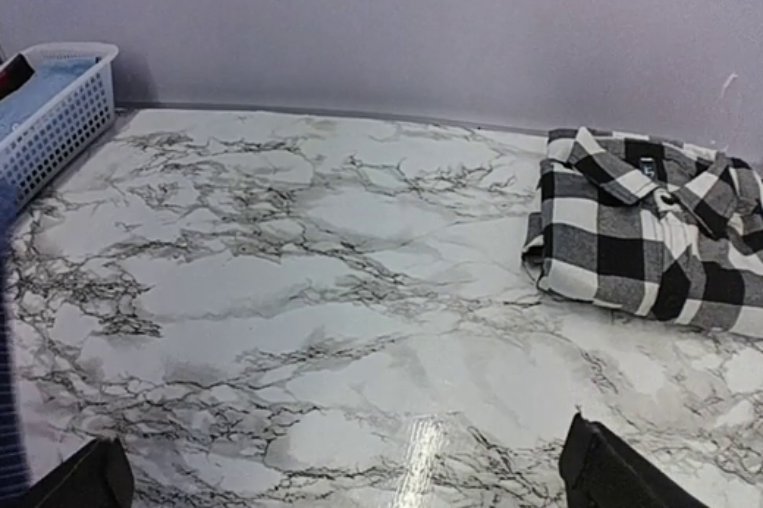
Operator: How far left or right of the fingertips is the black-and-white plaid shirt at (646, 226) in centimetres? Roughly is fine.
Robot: right: 24
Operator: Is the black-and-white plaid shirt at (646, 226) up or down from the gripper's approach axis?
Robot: down
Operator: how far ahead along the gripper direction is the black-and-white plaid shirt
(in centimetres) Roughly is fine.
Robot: 24
